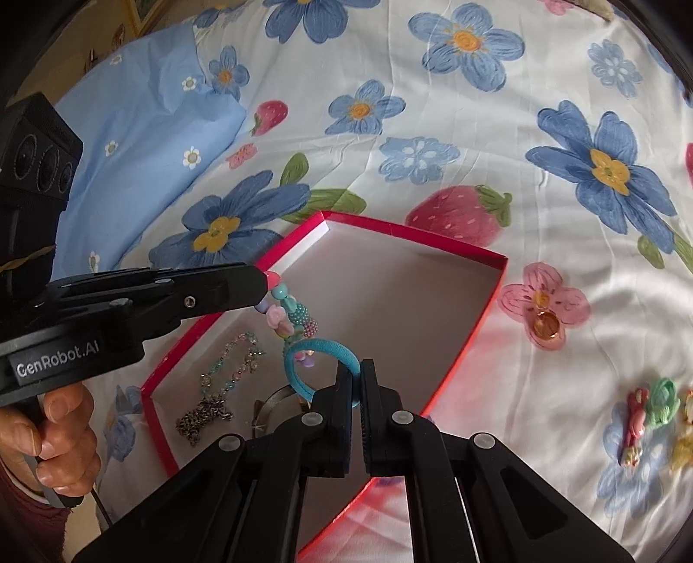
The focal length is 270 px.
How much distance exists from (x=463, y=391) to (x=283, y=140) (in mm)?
513

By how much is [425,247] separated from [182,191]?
0.541 m

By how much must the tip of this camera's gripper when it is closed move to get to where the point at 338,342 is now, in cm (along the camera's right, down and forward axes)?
(-1.1, -0.1, 7.7)

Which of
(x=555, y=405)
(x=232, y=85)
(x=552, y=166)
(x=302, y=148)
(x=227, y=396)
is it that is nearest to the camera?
(x=555, y=405)

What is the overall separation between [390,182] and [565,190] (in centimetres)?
23.8

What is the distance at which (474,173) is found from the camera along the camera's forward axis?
11.22 inches

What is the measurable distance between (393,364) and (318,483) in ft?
0.315

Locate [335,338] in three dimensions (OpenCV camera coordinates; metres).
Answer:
(-0.012, 0.032, 0.209)

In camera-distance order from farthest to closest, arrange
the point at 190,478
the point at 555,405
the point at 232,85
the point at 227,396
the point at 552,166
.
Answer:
the point at 232,85
the point at 552,166
the point at 227,396
the point at 555,405
the point at 190,478

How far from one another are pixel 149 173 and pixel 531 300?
0.679 metres

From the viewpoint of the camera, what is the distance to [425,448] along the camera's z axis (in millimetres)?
63

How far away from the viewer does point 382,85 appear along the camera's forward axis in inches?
13.99

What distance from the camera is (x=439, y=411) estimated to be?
15.2 centimetres

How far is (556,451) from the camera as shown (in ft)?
0.361

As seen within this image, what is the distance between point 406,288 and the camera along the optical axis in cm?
22.0

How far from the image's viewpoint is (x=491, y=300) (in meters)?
0.158

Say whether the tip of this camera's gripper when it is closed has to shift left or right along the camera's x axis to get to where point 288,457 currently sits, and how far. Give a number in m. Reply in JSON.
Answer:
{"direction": "left", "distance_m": 0.018}

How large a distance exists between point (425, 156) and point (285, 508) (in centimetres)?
38.6

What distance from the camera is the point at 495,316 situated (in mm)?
183

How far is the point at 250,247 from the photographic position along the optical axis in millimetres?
308

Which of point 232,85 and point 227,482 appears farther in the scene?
point 232,85

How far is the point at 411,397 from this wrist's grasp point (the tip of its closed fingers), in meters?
0.057

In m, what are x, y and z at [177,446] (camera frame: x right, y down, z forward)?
(-0.154, 0.132, 0.172)

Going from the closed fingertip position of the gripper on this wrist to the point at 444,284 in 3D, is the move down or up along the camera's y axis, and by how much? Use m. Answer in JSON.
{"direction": "up", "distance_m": 0.047}

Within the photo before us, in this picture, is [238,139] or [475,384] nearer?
[475,384]

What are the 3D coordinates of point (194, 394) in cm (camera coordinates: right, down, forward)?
(-14.6, 9.0, 20.6)
